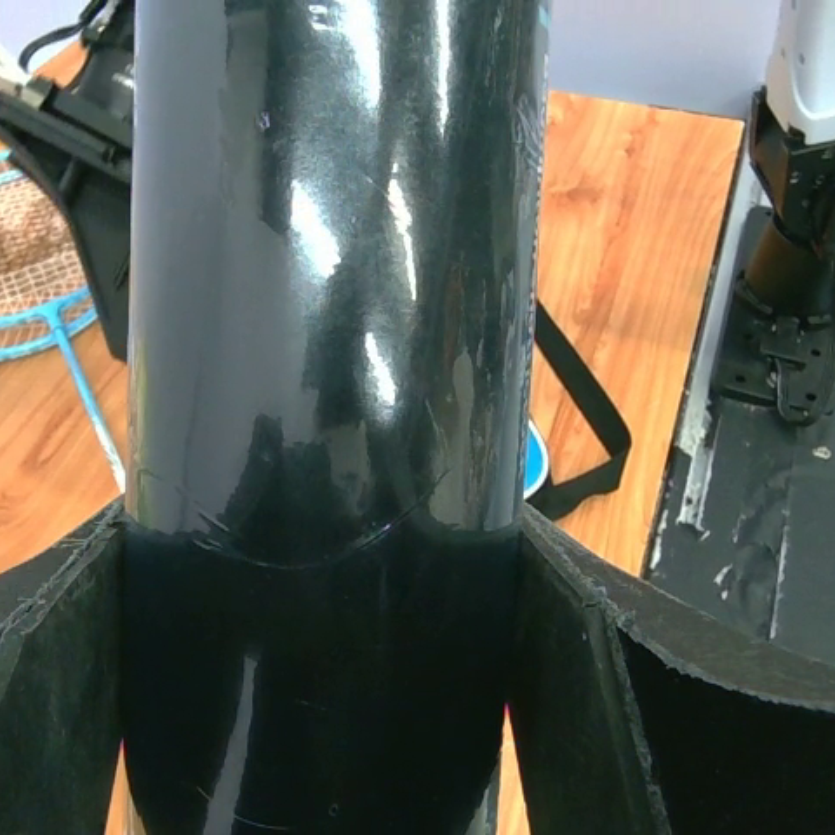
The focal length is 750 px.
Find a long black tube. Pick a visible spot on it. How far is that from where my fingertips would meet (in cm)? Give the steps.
Where the fingertips would meet: pixel (321, 513), depth ≈ 14.9 cm
Long black tube: pixel (343, 117), depth ≈ 9.1 cm
Ahead = object depth - fingertip depth = 9.1 - 14.9 = -5.8 cm
Right of the fingertips ≈ 0.3 cm
Down from the fingertips ≈ -5.5 cm
Straight-line distance = √(ahead² + right² + down²) = √((-5.8)² + 0.3² + (-5.5)²) = 8.0 cm
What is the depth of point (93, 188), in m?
0.332
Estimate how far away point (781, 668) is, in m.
0.074
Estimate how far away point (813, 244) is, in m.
0.447
